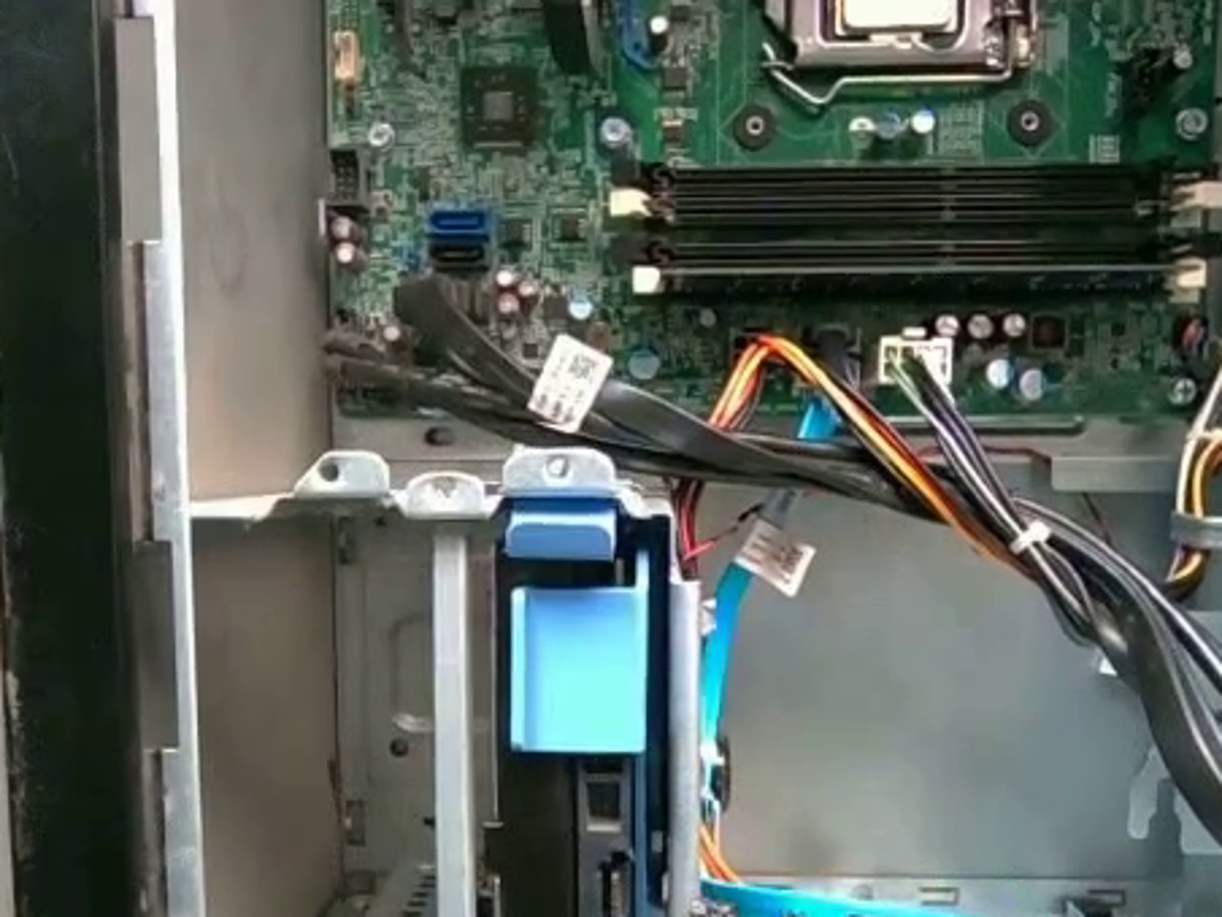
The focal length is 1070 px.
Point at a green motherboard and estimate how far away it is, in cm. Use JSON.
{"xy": [458, 109], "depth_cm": 29.9}
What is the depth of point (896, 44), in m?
0.287
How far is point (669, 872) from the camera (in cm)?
18.3
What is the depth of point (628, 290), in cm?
30.0
